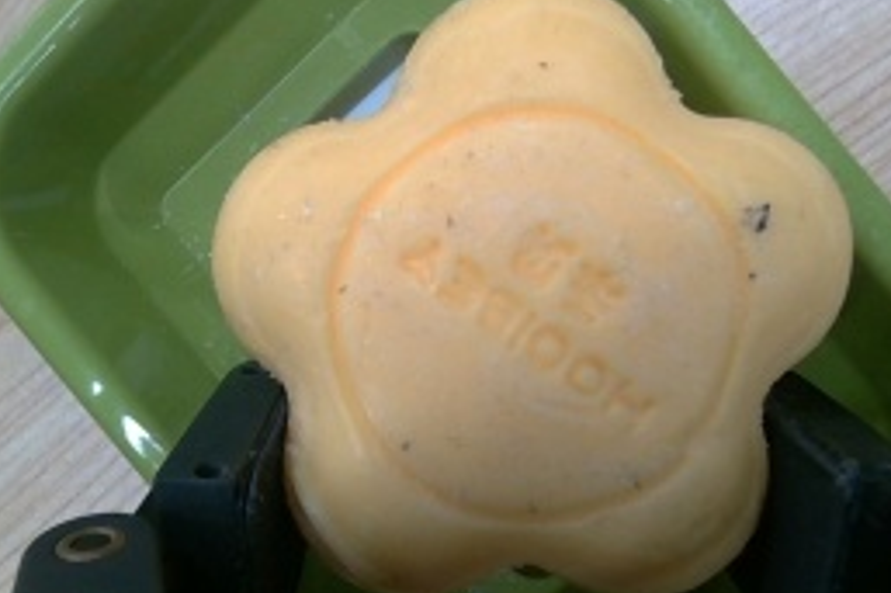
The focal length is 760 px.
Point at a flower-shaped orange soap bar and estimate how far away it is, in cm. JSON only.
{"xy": [535, 258], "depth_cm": 5.9}
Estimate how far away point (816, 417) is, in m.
0.08
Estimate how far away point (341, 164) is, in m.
0.06
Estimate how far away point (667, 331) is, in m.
0.06
